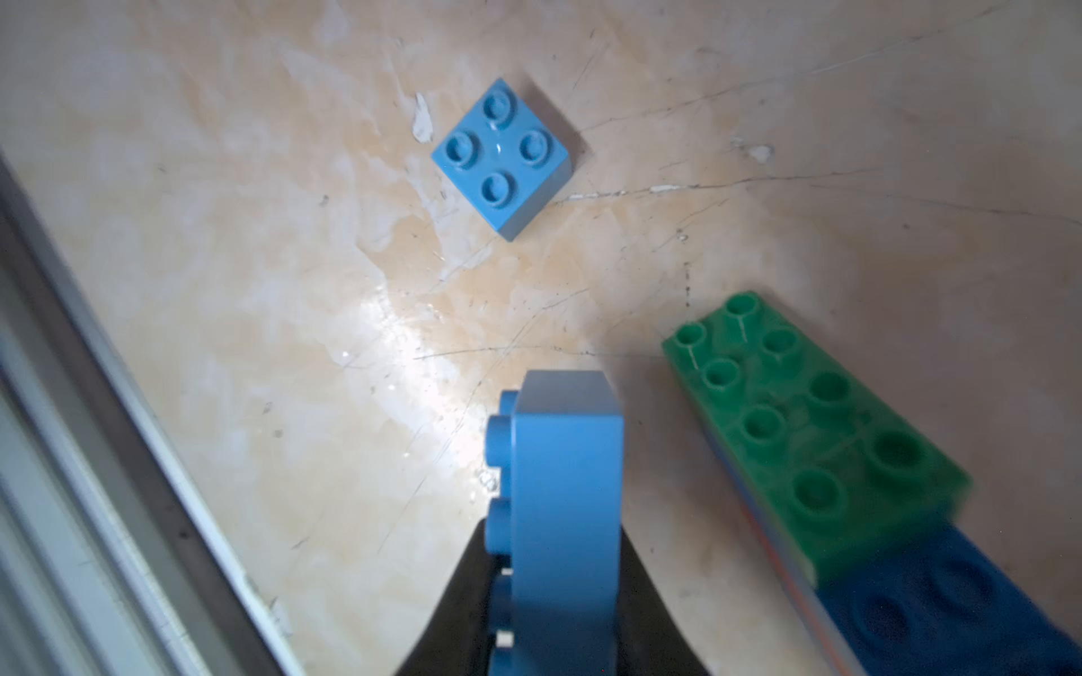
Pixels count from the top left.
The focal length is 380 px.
**Question:** Seen from the wrist camera, is moving the green brick at pixel column 847, row 477 toward the blue toy block at pixel column 501, row 158 a move to the right or to the left?
**Answer:** Left.

**Question:** The blue toy block at pixel column 501, row 158 is fixed. To meet it, should the green brick at pixel column 847, row 477 go farther from the camera or closer to the camera? Reply with one of those two words.
**Answer:** Farther.

**Question:** Quick one: in the image, is the green brick at pixel column 847, row 477 down or up from the blue toy block at pixel column 501, row 158?
**Answer:** Down.

